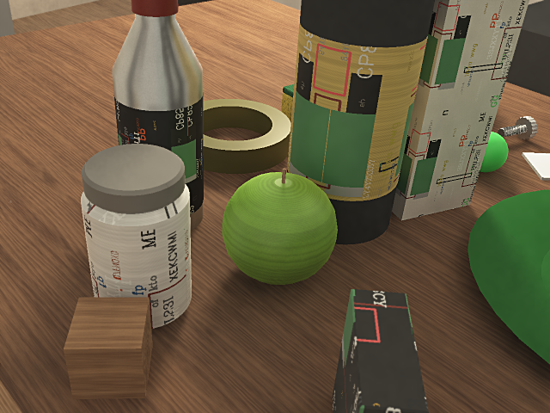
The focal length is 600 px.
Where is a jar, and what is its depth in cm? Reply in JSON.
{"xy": [139, 227], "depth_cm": 32.2}
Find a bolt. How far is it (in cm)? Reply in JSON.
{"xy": [521, 129], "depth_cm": 62.1}
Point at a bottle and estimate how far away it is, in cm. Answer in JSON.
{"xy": [161, 92], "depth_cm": 38.9}
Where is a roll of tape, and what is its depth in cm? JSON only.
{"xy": [244, 151], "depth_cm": 52.6}
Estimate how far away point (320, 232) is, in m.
0.380
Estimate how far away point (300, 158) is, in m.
0.439
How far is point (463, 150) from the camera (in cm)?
47.6
